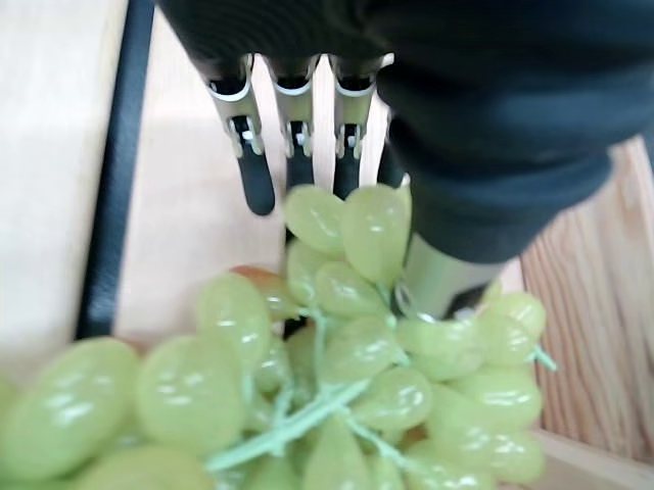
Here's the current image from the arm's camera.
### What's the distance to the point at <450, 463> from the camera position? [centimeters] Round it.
approx. 10 centimeters

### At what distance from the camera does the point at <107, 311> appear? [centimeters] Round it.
approx. 14 centimeters

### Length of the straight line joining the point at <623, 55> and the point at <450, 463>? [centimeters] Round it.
approx. 11 centimeters

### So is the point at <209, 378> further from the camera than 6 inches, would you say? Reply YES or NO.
NO

